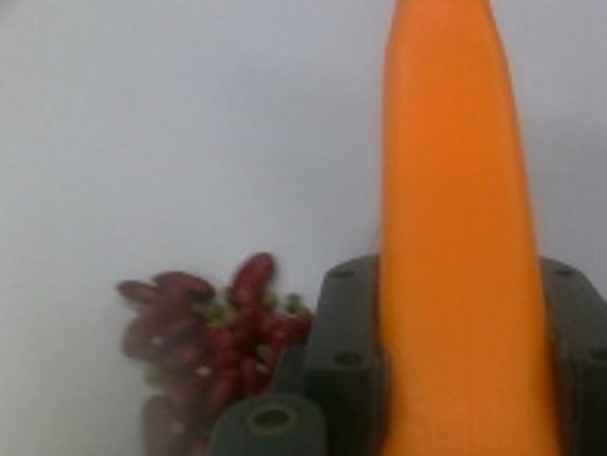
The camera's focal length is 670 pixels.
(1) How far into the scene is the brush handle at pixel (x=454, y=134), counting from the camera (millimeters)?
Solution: About 87 mm.
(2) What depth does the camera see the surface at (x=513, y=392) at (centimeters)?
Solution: About 7.4 cm.
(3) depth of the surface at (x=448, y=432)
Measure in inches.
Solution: About 2.9 in.
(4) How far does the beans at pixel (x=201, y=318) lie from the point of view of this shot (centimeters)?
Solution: About 16.3 cm.
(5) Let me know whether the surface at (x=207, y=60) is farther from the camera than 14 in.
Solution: No.
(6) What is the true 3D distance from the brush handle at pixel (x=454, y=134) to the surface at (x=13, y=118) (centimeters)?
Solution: About 17.4 cm.
